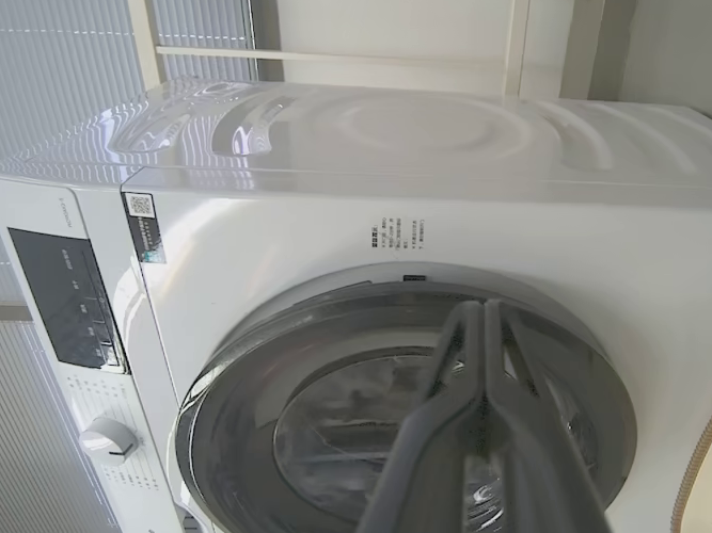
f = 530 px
The point at (231,243) lies at roughly 439 mm from the camera.
Seen from the camera, the point at (47,466) lies at a depth of 1819 mm.
The photo places the point at (109,273) at a depth of 462 mm.
The estimated depth of the point at (253,267) from the camera is 445 mm.
Measured from the camera, the point at (423,70) is 1076 mm away.
